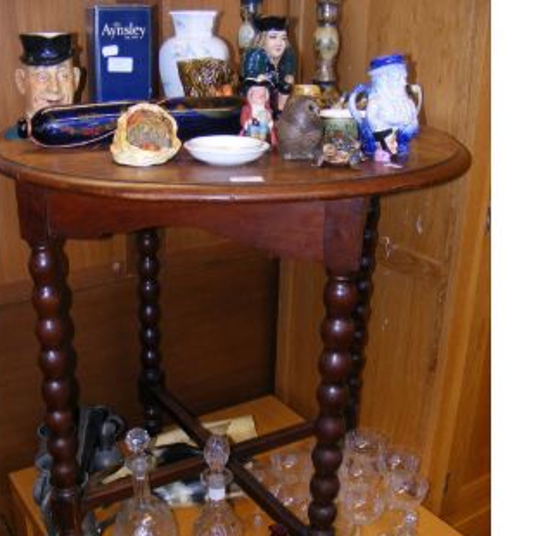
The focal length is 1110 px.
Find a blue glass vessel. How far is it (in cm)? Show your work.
Position in the image: (109, 113)
Opposite edges: (18, 128), (239, 113)
Size in the image = √((239 - 18)² + (128 - 113)²) = 222 px
Physical size ≈ 35.1 cm
Depth = focal length × physical size / size in the image = 1110 × 35.1 / 222 = 175.5 cm
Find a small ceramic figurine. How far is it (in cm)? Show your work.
Position in the image: (388, 104)
Opposite edges: (372, 154), (389, 56)
Size in the image = √((389 - 372)² + (154 - 56)²) = 99 px
Physical size ≈ 15.5 cm
Depth = focal length × physical size / size in the image = 1110 × 15.5 / 99 = 173.8 cm
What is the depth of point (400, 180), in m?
1.62
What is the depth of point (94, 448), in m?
2.14
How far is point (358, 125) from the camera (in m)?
1.71
